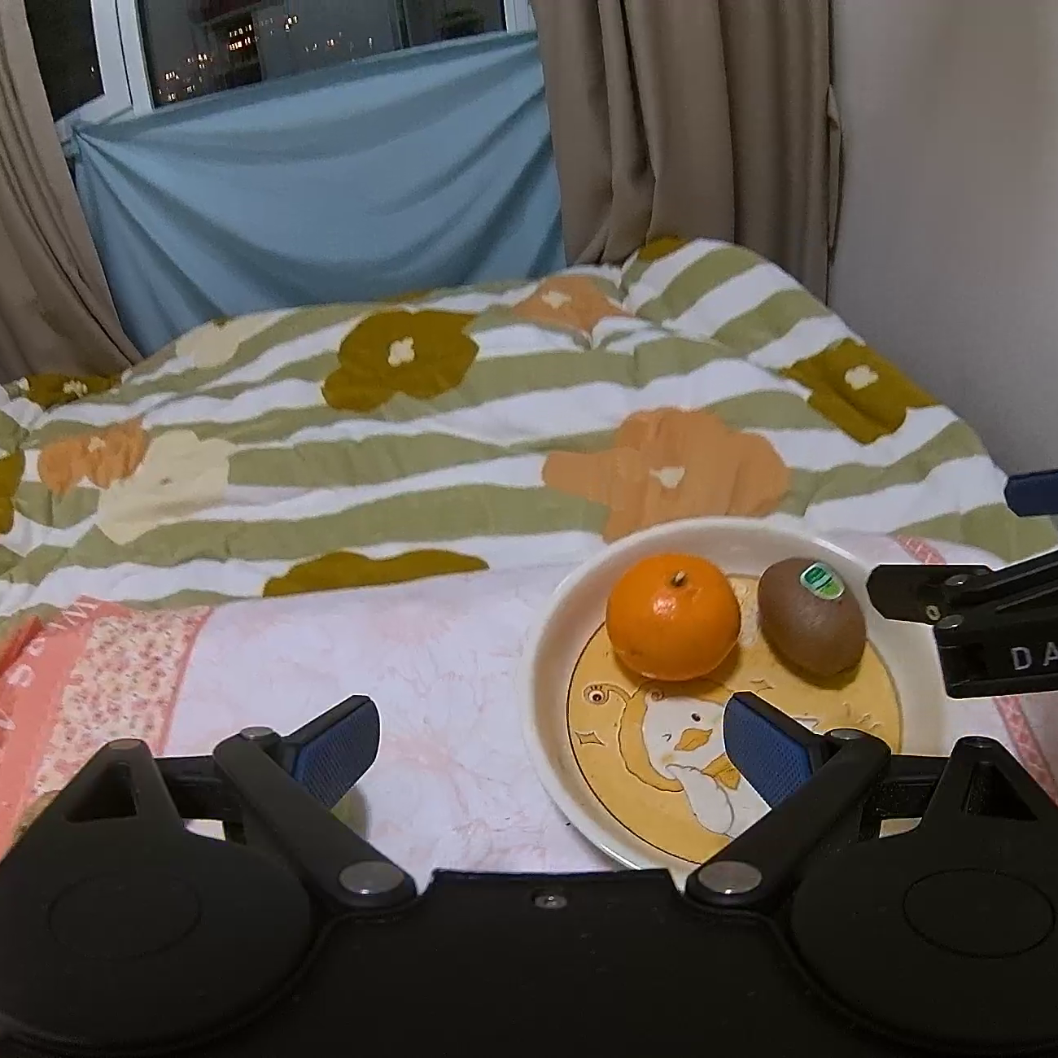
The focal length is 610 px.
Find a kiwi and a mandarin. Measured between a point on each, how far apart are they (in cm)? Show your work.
Kiwi: at (811, 618), depth ≈ 26.3 cm
Mandarin: at (671, 611), depth ≈ 25.9 cm
Offset in the image plane ≈ 6.9 cm
Depth offset = 26.3 - 25.9 = 0.4 cm
Total distance = √(offset in the image plane² + depth offset²) = √(6.9² + 0.4²) = 6.9 cm
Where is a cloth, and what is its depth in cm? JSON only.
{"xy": [693, 115], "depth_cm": 91.5}
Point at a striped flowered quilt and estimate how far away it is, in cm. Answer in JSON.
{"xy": [526, 424], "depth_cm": 76.7}
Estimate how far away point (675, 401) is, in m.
0.771
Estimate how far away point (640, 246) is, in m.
1.116
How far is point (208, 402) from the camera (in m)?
0.899
